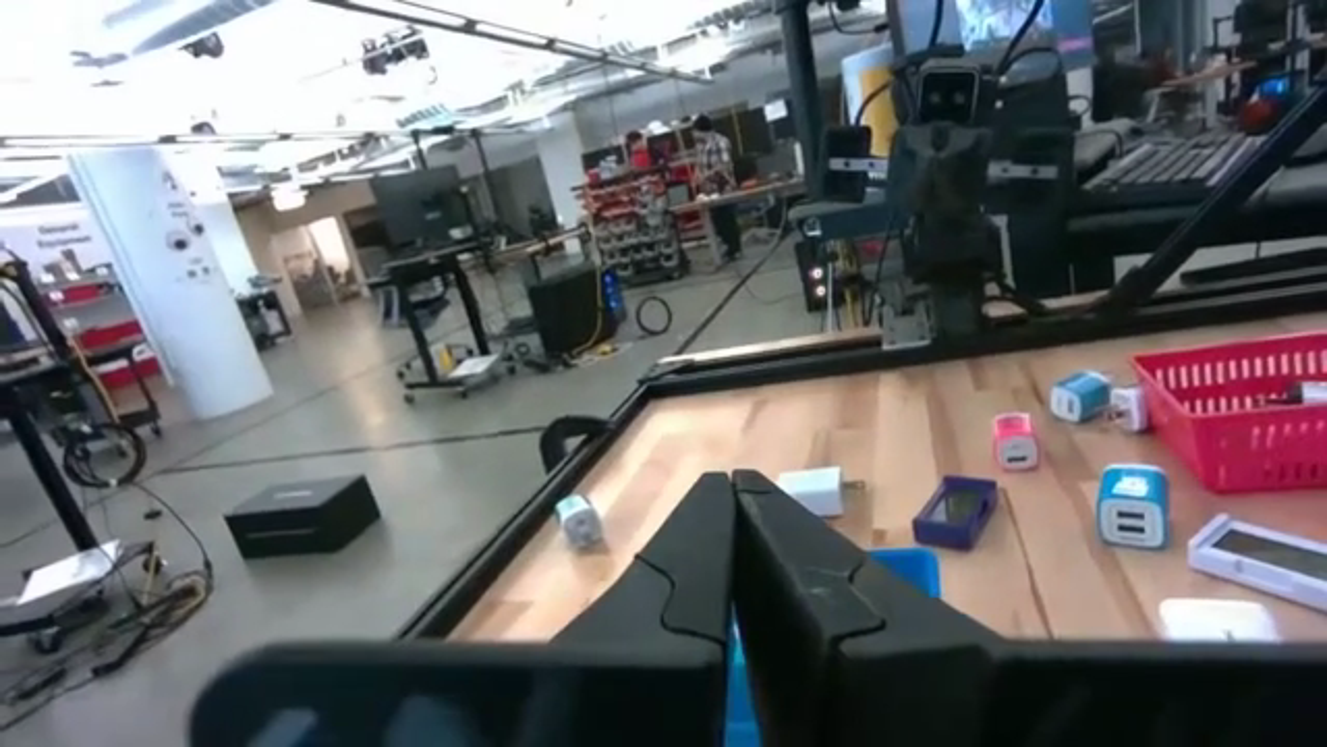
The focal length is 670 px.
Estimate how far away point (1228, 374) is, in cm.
45.9
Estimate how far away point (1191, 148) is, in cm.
102.5
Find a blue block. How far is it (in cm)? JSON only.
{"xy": [1131, 490], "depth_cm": 36.6}
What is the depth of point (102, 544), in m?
2.971
